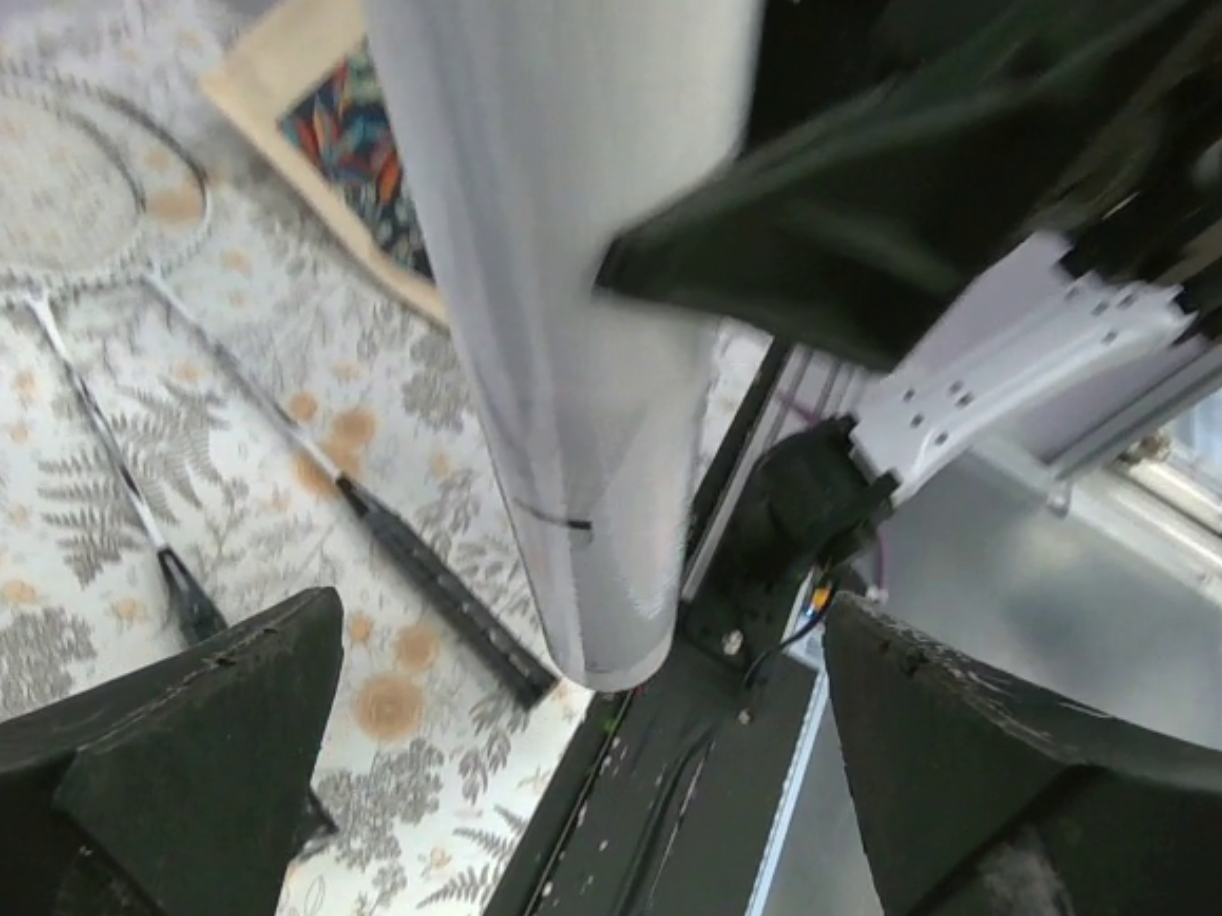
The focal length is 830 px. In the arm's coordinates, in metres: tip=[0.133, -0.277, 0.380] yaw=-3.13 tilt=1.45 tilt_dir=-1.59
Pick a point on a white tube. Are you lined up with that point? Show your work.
White tube: at (554, 115)
Going straight down, the gripper lands at: (369, 893)
Gap right in the picture: about -0.023 m, after correcting for the viewing angle (in raw pixels, the point is right of the landing spot)
Gap up in the picture: about 0.053 m
Picture right, in the arm's axes = (cos(yaw), sin(yaw)) = (cos(-3.13), sin(-3.13)) = (-1.000, -0.012)
Picture up, in the arm's axes = (-sin(yaw), cos(yaw)) = (0.012, -1.000)
Move = gap right * picture right + gap up * picture up = -0.023 * (-1.000, -0.012) + 0.053 * (0.012, -1.000) = (0.024, -0.053) m
Goal = tip + move = (0.133, -0.277) + (0.024, -0.053) = (0.157, -0.330) m
Length of the move = sqrt(0.024^2 + (-0.053)^2) = 0.058 m
Lined up (within 0.02 m)? 0.058 >= 0.02, so no
